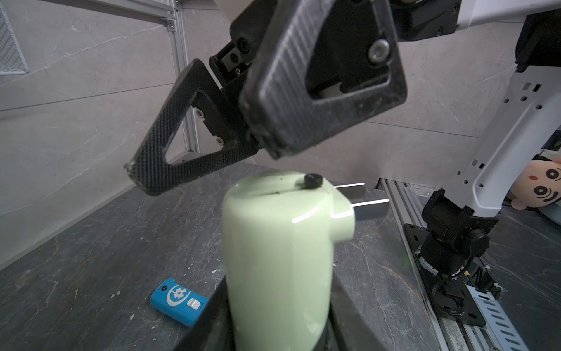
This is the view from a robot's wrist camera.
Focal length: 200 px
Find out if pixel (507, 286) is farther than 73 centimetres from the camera nope
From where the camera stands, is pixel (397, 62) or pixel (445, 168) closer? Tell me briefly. Pixel (397, 62) is nearer.
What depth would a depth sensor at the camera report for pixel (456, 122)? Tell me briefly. Approximately 56.8 centimetres.
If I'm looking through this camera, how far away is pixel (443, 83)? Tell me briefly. 53.7 centimetres from the camera.
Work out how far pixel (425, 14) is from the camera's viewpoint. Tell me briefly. Pixel (425, 14) sits about 13.9 centimetres away.
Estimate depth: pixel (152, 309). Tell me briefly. I'd say 30.0 centimetres.
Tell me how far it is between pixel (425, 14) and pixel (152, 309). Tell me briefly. I'd say 45.5 centimetres.
